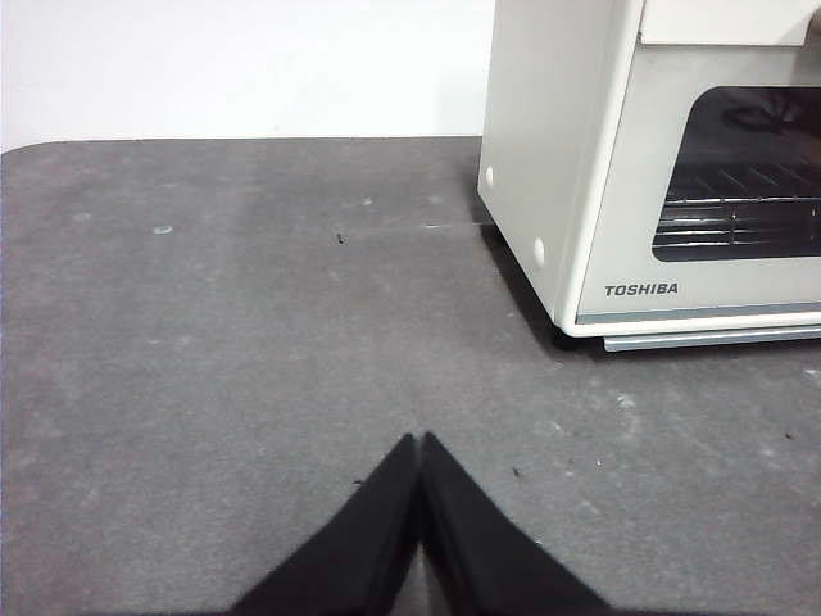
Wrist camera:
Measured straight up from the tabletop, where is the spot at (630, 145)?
It's 13.3cm up.
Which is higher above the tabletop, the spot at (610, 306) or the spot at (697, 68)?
The spot at (697, 68) is higher.
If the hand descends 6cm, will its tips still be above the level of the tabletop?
yes
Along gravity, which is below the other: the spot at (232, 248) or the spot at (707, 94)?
It's the spot at (232, 248).
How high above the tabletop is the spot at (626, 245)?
It's 8.2cm up.
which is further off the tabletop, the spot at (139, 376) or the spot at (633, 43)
The spot at (633, 43) is higher.
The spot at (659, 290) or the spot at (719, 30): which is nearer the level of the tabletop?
It's the spot at (659, 290).
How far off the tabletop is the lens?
It's 21.2cm up.
